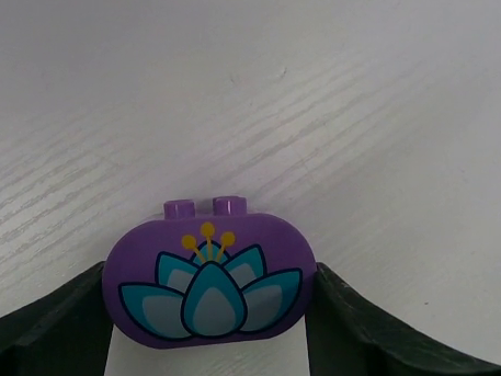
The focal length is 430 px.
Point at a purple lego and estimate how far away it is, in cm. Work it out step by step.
Position in the image: (193, 278)
Opposite edges: (103, 280), (315, 262)
Apparent size = √((315 - 103)² + (280 - 262)²) = 213 px
Actual size ≈ 6.2 cm
Depth = focal length · actual size / apparent size = 430 · 6.2 / 213 = 12.5 cm
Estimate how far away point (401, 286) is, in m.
0.164
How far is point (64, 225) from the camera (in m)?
0.147
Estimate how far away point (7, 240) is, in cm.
14.5
